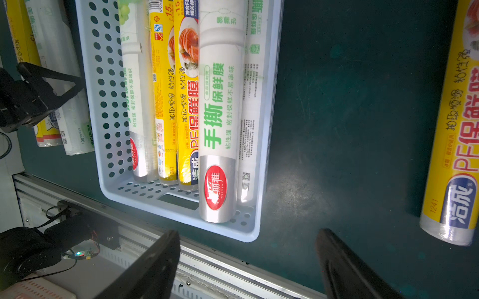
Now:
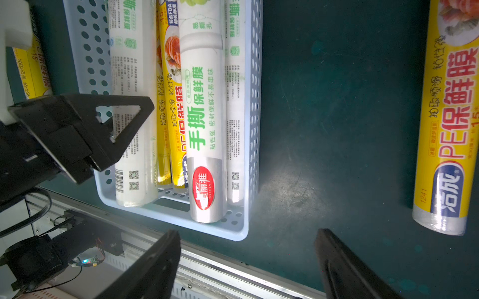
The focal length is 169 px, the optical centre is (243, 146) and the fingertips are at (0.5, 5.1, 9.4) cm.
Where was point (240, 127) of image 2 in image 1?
[255, 127]
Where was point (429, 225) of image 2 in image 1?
[437, 235]
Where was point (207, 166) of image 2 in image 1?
[220, 165]
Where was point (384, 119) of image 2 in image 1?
[398, 128]
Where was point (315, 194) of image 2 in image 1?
[323, 198]
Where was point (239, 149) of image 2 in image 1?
[252, 149]
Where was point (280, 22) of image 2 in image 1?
[299, 22]
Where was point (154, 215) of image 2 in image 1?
[158, 211]
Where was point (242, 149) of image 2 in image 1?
[255, 150]
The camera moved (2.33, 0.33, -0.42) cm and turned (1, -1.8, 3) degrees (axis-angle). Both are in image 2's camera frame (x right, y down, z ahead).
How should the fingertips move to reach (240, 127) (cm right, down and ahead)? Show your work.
Match in image 1: (255, 127)
Lens distortion: small
Without the rotation = (255, 127) rotated by (-1, 1.8, -3) degrees = (259, 129)
Disparity in x = 259 - 240 = 19 px
Pixels from centre = 259 - 243 = 16 px
Depth = (focal length * move right - pixels from centre * move ahead) / disparity = (169 * 2.33 - 16 * (-0.42)) / 19 = (393.77 - (-6.72)) / 19 = 400.49 / 19 = 21.1 cm
Right of the camera: about -0.3 cm
Down from the camera: about -2.2 cm
From the fingertips = (right, down, depth) - fingertips = (-0.3, -2.2, 21.1) - (0.5, 5.1, 9.4) = (-0.8, -7.3, 11.7) cm
Between the fingers? no
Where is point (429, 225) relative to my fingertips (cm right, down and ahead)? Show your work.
Match in image 1: (437, 235)
Lens distortion: small
Without the rotation = (437, 235) rotated by (-1, 1.8, -3) degrees = (456, 231)
Disparity in x = 456 - 429 = 27 px
Pixels from centre = 456 - 243 = 213 px
Depth = (focal length * move right - pixels from centre * move ahead) / disparity = (169 * 2.33 - 213 * (-0.42)) / 27 = (393.77 - (-89.46)) / 27 = 483.23 / 27 = 17.9 cm
Right of the camera: about 19.8 cm
Down from the camera: about 8.0 cm
From the fingertips = (right, down, depth) - fingertips = (19.8, 8.0, 17.9) - (0.5, 5.1, 9.4) = (19.3, 2.9, 8.5) cm
Between the fingers? no
